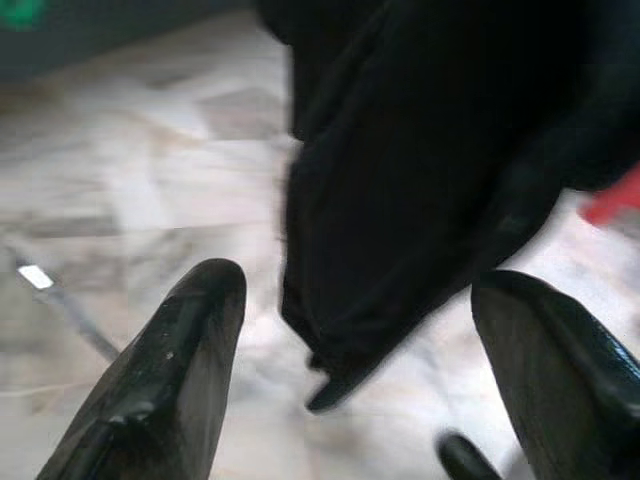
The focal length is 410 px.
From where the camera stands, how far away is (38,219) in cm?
92.8

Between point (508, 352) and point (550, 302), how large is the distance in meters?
0.017

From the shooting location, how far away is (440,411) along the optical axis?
0.786m

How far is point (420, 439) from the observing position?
2.481 feet

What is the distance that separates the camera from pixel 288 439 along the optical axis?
29.20 inches

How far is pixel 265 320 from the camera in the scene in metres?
0.848

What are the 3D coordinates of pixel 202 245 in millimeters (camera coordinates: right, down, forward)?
(-278, 7, 931)

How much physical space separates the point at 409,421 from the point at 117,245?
726 millimetres

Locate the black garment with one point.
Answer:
[421, 180]

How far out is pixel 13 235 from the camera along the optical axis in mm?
898

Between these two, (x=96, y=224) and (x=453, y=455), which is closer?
(x=453, y=455)

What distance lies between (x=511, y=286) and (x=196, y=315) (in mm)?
64

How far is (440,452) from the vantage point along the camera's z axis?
742 mm

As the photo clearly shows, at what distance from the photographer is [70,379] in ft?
2.564

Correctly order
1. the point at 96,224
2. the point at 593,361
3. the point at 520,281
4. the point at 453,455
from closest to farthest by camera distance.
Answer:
the point at 593,361
the point at 520,281
the point at 453,455
the point at 96,224

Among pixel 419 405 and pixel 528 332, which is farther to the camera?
pixel 419 405

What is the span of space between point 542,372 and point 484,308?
0.076 feet

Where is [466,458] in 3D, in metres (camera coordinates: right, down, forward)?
(0.255, 0.384, 0.718)
